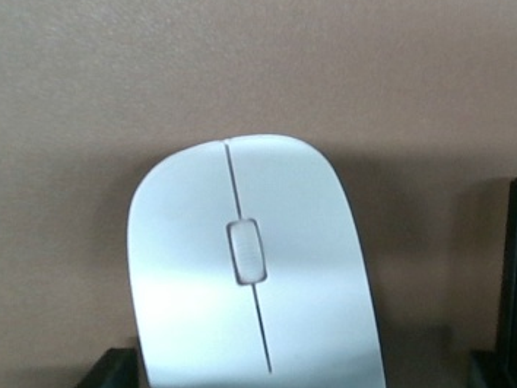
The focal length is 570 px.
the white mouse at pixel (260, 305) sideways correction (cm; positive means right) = -0.9
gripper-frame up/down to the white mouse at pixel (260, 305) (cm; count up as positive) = 2.6
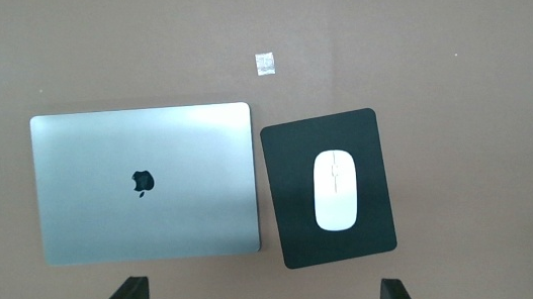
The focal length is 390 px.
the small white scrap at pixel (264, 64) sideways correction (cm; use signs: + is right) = -2.6
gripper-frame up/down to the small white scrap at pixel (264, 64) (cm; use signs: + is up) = 13.3
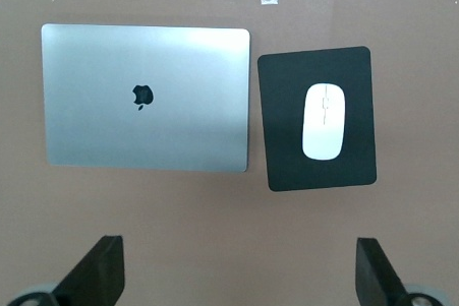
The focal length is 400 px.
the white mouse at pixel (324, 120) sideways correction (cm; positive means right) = 9.6
